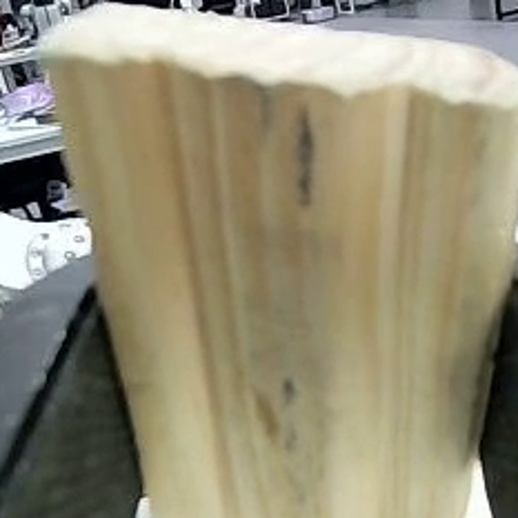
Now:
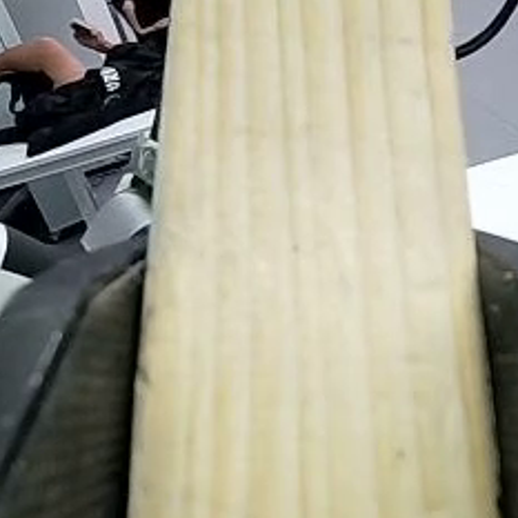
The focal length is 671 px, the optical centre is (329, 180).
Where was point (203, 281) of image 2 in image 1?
moved
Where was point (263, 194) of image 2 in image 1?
moved
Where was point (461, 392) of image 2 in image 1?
moved
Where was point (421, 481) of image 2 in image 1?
moved
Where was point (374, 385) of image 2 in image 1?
moved
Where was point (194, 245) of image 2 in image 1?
moved
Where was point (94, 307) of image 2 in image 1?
on the gripper
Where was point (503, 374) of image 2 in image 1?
on the gripper
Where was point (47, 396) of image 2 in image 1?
on the gripper
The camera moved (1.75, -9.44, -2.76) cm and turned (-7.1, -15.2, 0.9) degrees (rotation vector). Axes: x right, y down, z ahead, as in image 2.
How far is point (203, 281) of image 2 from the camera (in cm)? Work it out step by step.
In image 1: it moved, so can't triangulate
Depth ~ 8.1 cm
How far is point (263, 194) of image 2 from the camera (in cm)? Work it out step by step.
In image 1: it moved, so can't triangulate
Depth ~ 8.5 cm
